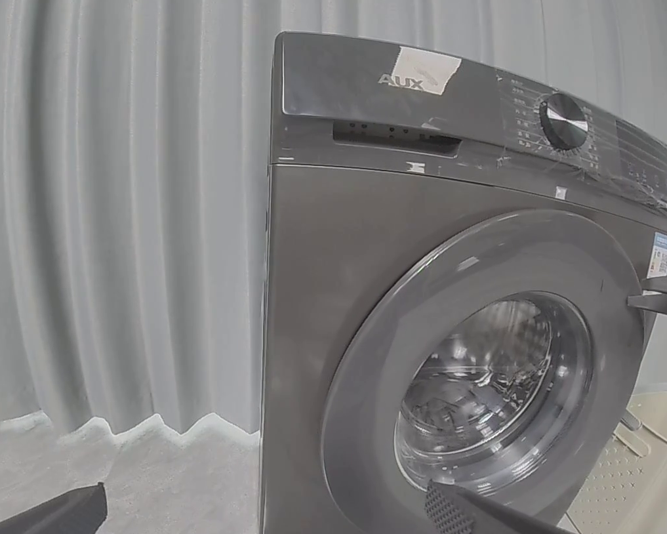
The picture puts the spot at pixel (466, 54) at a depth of 828 mm.
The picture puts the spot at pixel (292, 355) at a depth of 334 mm.
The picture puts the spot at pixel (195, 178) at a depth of 774 mm.
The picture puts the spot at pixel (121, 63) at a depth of 666 mm.
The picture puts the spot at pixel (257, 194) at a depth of 763 mm.
